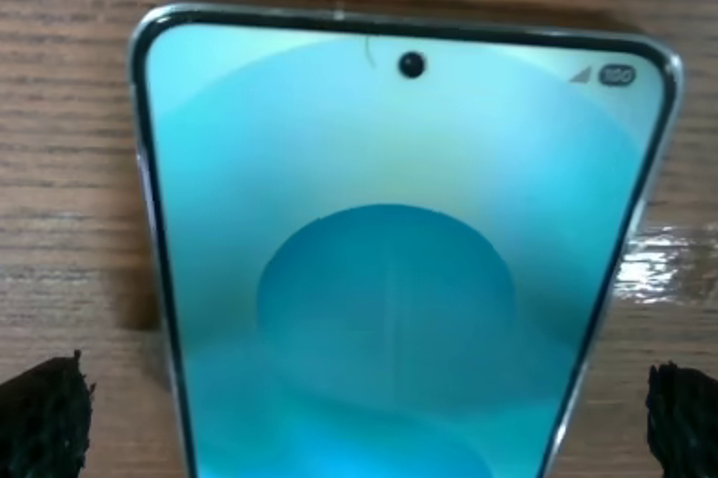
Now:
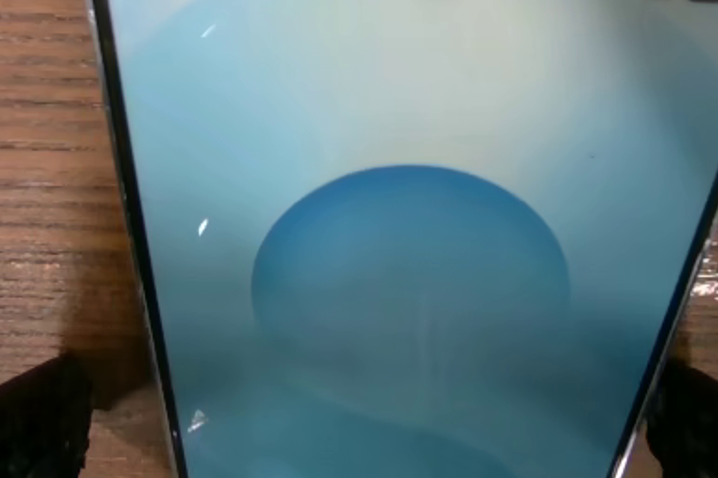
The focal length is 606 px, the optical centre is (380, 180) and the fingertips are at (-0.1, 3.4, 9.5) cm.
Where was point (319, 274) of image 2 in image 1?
[311, 288]
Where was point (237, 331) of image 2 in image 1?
[241, 335]
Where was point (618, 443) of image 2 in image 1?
[557, 420]
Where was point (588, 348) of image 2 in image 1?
[530, 345]
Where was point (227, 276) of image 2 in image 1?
[236, 293]
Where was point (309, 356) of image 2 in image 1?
[302, 354]
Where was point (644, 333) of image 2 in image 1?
[572, 336]
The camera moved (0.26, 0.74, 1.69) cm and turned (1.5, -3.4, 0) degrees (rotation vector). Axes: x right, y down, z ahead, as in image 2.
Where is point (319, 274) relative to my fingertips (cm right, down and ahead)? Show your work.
In image 1: (311, 288)
Lens distortion: small
Corrected for the turn = (311, 288) rotated by (-1.5, 3.4, 0) degrees = (347, 304)
Parallax in y = 304 - 274 = 30 px
Pixels from centre = 304 - 180 = 124 px
Depth = (focal length * move down - pixels from centre * move ahead) / parallax = (606 * 0.74 - 124 * 1.69) / 30 = (448.44 - 209.56) / 30 = 238.88 / 30 = 8.0 cm
Right of the camera = (x - centre x) * depth / focal length = (319 - 380) * 8.0 / 606 = -0.8 cm
Down from the camera = (y - centre y) * depth / focal length = (274 - 180) * 8.0 / 606 = 1.2 cm
From the fingertips = (right, down, depth) - fingertips = (-0.8, 1.2, 8.0) - (-0.1, 3.4, 9.5) = (-0.7, -2.2, -1.5) cm
Between the fingers? no
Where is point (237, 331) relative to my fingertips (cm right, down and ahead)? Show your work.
In image 1: (241, 335)
Lens distortion: small
Corrected for the turn = (241, 335) rotated by (-1.5, 3.4, 0) degrees = (278, 350)
Parallax in x = 278 - 237 = 41 px
Pixels from centre = 278 - 380 = -102 px
Depth = (focal length * move right - pixels from centre * move ahead) / parallax = (606 * 0.26 - (-102) * 1.69) / 41 = (157.56 - (-172.38)) / 41 = 329.94 / 41 = 8.0 cm
Right of the camera = (x - centre x) * depth / focal length = (237 - 380) * 8.0 / 606 = -1.9 cm
Down from the camera = (y - centre y) * depth / focal length = (331 - 180) * 8.0 / 606 = 2.0 cm
From the fingertips = (right, down, depth) - fingertips = (-1.9, 2.0, 8.0) - (-0.1, 3.4, 9.5) = (-1.8, -1.4, -1.5) cm
Between the fingers? no
